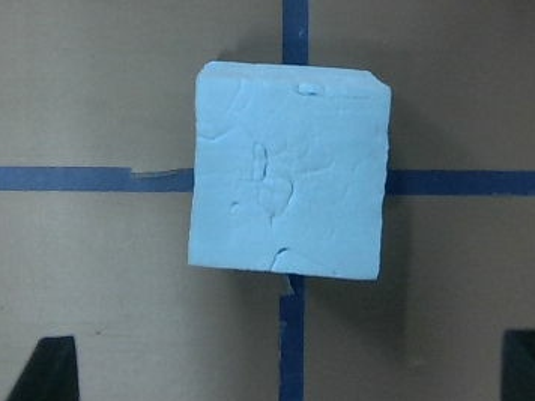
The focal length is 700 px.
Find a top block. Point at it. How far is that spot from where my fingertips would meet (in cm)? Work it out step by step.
Where the fingertips would meet: at (285, 348), depth ≈ 16.0 cm
Top block: at (292, 137), depth ≈ 20.7 cm
Forward = object depth - fingertip depth = 20.7 - 16.0 = 4.7 cm
Right of the fingertips ≈ 0.6 cm
Down from the fingertips ≈ -4.6 cm
Straight-line distance = sqrt(forward^2 + right^2 + down^2) = sqrt(4.7^2 + 0.6^2 + (-4.6)^2) = 6.6 cm
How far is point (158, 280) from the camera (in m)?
0.28
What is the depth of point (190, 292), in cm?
27.8
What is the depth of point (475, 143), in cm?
26.4
